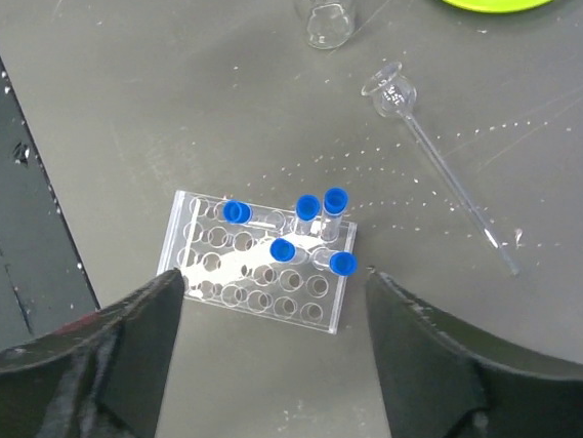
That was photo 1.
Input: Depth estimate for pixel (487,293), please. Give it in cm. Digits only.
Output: 28.5
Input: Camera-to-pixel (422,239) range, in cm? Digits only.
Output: 29.7
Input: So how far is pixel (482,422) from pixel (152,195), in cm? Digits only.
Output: 31.1
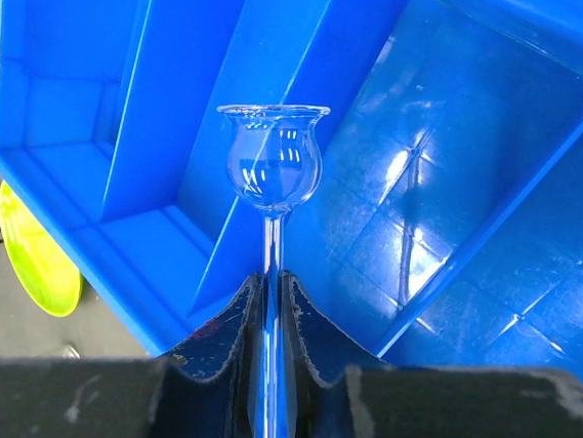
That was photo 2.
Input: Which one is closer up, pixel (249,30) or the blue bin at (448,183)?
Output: blue bin at (448,183)
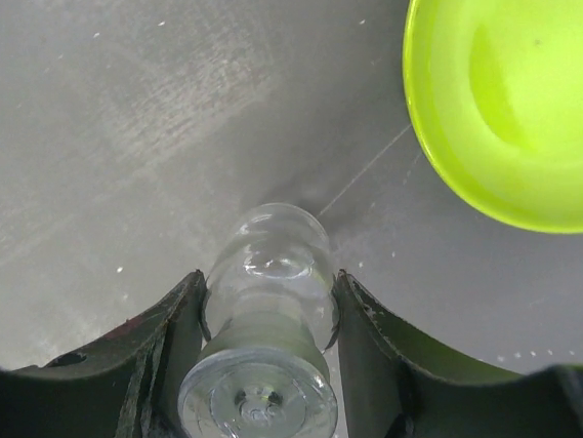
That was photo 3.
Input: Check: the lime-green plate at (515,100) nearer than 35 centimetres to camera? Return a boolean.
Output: True
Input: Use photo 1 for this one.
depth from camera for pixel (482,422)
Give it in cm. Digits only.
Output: 6.2
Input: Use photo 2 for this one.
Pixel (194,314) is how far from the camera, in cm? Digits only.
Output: 21.3
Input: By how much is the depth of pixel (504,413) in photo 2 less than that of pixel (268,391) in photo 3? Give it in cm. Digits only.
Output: 6.1
